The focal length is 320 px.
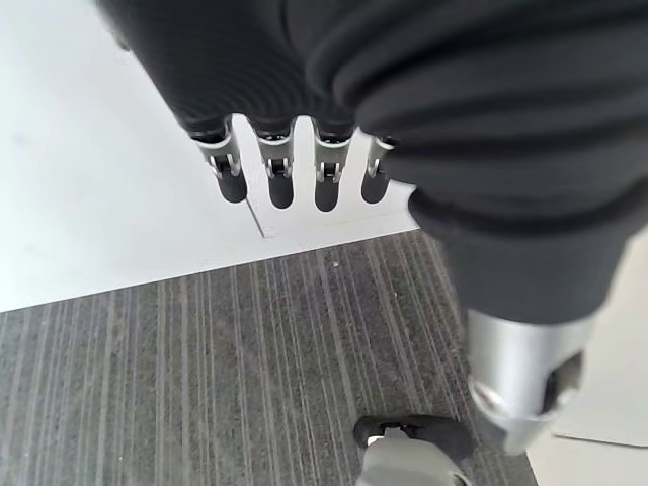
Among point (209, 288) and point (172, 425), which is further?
point (209, 288)

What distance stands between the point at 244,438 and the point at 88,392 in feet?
1.089

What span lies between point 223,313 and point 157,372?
164 mm

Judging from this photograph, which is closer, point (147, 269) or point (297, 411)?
point (297, 411)

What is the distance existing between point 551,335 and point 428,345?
1.892ft

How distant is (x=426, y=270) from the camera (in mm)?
658

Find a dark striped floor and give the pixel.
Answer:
(233, 375)

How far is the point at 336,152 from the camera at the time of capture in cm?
13.3

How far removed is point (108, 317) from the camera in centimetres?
68.1

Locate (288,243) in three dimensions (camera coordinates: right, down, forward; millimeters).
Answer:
(-90, -37, 660)

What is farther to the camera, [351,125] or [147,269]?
[147,269]

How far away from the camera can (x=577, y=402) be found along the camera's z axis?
0.367 m

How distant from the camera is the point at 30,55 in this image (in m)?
0.286

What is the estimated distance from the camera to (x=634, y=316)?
0.271 m

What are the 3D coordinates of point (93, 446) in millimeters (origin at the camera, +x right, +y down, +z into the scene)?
(-436, 340, 581)

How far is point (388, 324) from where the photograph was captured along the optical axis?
2.033 ft

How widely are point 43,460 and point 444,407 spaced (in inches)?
29.05

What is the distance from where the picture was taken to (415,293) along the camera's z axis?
0.641 m
